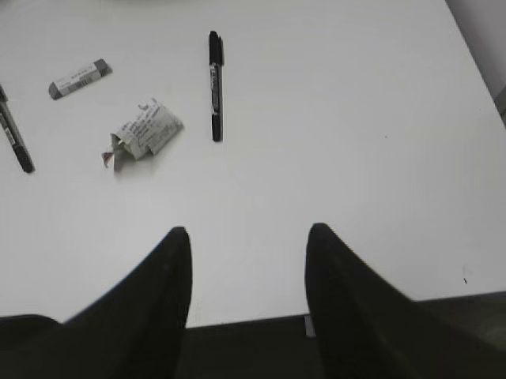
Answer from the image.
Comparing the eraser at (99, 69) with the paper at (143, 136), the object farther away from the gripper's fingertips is the eraser.
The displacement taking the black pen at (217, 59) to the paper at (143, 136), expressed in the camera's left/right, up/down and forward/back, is 0.058 meters to the left, 0.088 meters down and 0.068 meters back.
